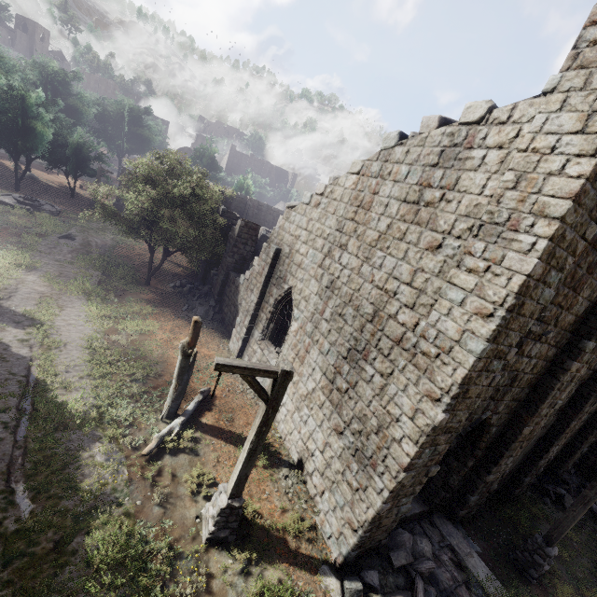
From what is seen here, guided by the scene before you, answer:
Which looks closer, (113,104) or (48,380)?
(48,380)

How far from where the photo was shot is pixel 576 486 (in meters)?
16.1

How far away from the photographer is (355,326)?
888cm

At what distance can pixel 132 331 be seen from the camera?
1386cm

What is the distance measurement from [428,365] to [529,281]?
96.6 inches

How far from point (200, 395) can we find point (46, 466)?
4.55 metres

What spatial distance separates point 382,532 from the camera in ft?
24.7

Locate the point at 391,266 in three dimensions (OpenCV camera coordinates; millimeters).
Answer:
(2522, -874, 8109)

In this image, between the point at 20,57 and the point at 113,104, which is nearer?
the point at 20,57

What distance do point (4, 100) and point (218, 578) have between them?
37.0 meters

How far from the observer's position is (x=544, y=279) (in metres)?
5.46

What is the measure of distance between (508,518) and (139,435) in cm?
1411

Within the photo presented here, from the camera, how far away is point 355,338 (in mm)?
8789

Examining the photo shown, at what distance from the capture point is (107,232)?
1047 inches

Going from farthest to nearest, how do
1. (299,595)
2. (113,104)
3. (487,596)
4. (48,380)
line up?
1. (113,104)
2. (48,380)
3. (487,596)
4. (299,595)

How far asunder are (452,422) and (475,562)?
5985 millimetres

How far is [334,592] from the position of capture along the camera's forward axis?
6.84 metres

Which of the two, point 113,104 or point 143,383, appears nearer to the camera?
point 143,383

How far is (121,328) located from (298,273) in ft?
28.4

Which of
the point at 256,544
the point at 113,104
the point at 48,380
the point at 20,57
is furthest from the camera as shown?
the point at 113,104

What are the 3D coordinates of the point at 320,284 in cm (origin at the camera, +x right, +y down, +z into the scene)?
(79, -52, 1074)

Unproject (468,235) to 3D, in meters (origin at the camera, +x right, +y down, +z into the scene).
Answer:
(3.66, -1.35, 6.41)

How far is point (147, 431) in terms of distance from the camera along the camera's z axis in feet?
30.1
